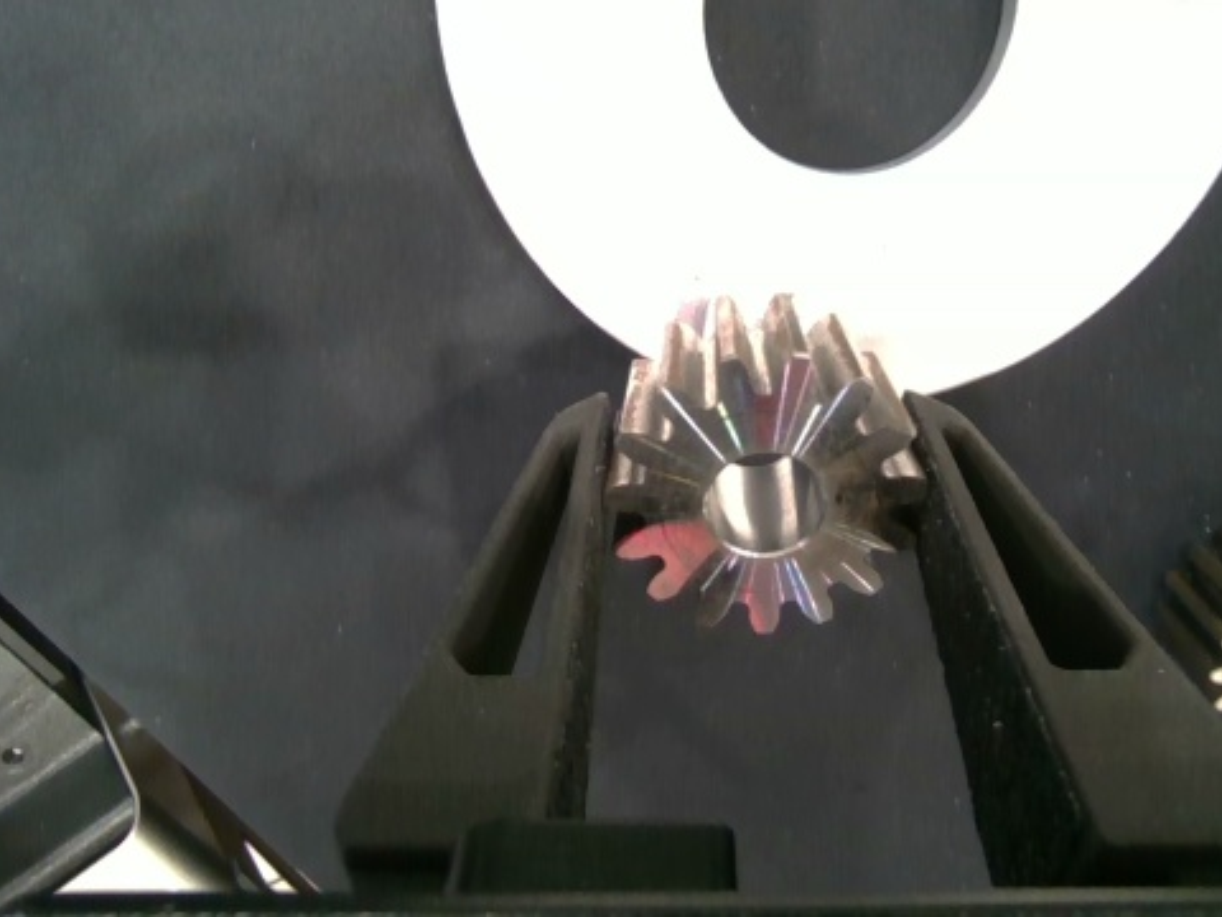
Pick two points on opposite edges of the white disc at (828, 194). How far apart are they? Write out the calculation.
Actual span ≈ 12.4 cm
Endpoints: (492, 194), (1202, 194)
Span in the image = 1202 - 492 = 710 px
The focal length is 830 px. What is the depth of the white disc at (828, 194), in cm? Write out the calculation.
Distance = focal length × actual span / span in the image = 830 × 12.4 / 710 = 14.5 cm
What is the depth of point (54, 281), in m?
0.161
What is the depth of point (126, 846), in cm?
28.4
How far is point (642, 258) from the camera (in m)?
0.150
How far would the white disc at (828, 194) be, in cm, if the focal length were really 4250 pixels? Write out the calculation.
Distance = focal length × actual span / span in the image = 4250 × 12.4 / 710 = 74.2 cm
